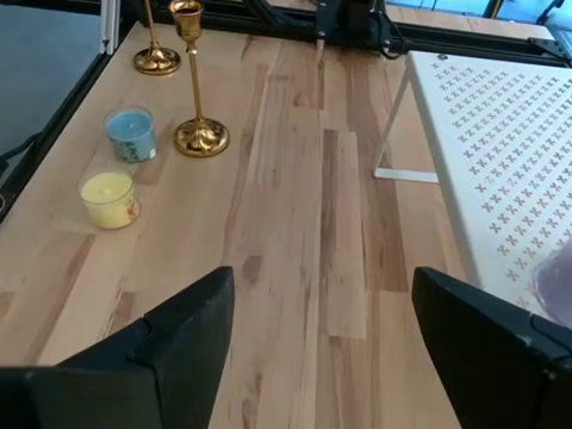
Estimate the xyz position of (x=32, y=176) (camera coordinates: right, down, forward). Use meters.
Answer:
(-0.274, -0.041, 0.422)

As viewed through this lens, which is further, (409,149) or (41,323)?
(409,149)

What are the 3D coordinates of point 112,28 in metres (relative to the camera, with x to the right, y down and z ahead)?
(-0.259, -0.279, 0.580)

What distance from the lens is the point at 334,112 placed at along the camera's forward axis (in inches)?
21.14

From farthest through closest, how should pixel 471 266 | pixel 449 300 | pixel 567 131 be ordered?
pixel 567 131 → pixel 471 266 → pixel 449 300

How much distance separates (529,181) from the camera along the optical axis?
25.6 centimetres

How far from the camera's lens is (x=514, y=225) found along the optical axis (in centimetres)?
23.0

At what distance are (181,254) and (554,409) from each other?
0.35 metres

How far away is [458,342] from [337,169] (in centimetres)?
39.5

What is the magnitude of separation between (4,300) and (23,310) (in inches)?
0.81

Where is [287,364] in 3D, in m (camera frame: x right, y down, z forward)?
(0.002, 0.125, 0.321)

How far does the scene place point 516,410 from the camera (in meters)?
0.07

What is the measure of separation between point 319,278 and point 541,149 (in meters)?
0.21

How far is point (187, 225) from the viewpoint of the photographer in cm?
40.0

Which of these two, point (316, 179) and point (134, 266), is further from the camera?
point (316, 179)

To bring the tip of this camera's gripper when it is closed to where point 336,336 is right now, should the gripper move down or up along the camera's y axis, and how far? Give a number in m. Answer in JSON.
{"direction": "down", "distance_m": 0.089}

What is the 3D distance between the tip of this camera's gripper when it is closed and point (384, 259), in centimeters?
29.8

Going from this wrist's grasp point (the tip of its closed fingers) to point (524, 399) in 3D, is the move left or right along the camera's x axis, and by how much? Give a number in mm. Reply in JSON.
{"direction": "right", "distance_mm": 27}

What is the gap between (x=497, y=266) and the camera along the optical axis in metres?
0.21

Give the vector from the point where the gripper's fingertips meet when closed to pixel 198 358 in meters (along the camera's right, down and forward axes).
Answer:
(-0.030, 0.009, -0.033)

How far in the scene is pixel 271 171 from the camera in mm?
457

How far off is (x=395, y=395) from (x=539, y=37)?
0.74m

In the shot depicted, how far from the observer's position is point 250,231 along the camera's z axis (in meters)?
0.40

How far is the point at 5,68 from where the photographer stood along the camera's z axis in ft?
6.36

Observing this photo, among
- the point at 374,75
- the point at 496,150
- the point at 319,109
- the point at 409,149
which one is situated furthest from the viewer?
the point at 374,75

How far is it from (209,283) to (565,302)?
0.588ft

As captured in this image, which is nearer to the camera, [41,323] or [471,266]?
[471,266]
